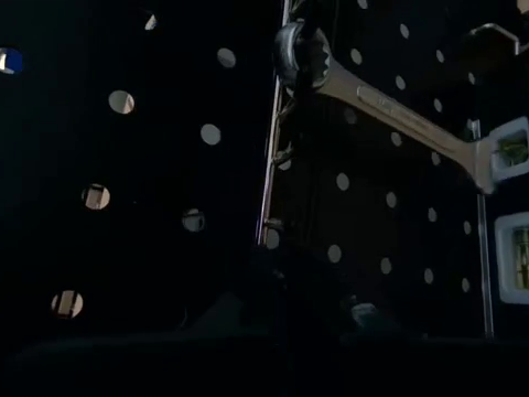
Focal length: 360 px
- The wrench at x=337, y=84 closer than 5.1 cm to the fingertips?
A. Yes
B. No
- B.
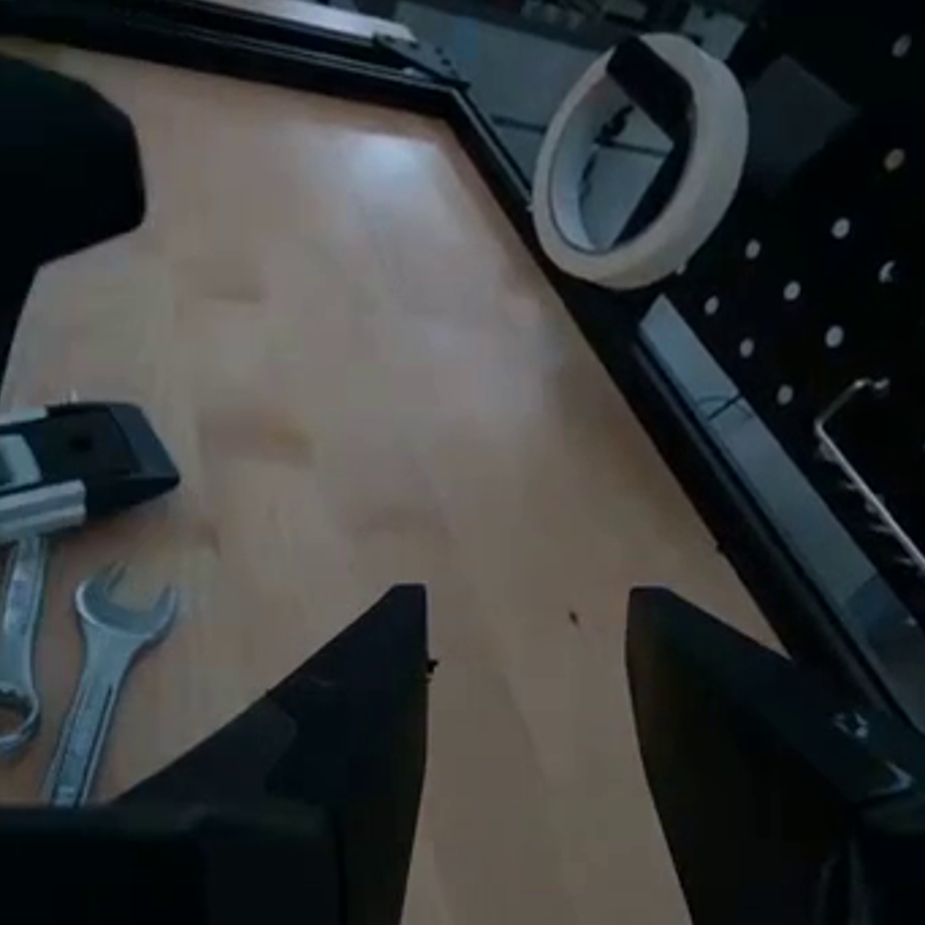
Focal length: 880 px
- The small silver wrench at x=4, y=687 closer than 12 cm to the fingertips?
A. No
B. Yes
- A.
